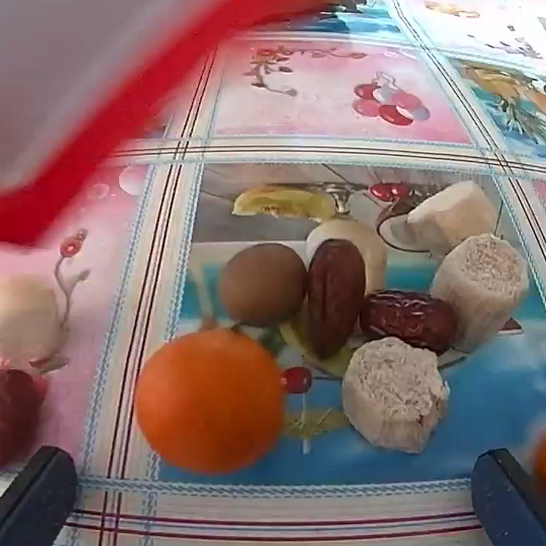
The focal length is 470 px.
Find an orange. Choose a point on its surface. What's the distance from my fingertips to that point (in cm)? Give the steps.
Where the fingertips would meet: pixel (272, 445), depth ≈ 13.1 cm
Orange: pixel (208, 392), depth ≈ 9.2 cm
Forward = object depth - fingertip depth = 9.2 - 13.1 = -3.9 cm
Right of the fingertips ≈ -1.3 cm
Down from the fingertips ≈ -2.1 cm
Total distance = sqrt(forward^2 + right^2 + down^2) = sqrt((-3.9)^2 + (-1.3)^2 + (-2.1)^2) = 4.6 cm
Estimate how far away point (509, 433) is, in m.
0.113
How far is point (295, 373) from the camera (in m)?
0.123
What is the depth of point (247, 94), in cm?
21.1
